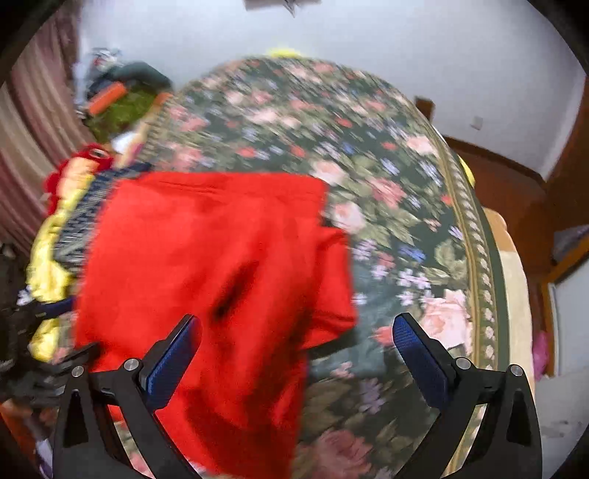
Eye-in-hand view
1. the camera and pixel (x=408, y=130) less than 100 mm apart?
No
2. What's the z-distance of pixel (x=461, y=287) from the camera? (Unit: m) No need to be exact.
0.17 m
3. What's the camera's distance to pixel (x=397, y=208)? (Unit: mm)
231 mm
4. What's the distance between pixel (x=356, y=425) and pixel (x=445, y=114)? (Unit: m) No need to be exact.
1.60 m
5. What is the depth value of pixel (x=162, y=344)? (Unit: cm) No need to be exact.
8 cm
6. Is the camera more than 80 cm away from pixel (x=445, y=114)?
Yes
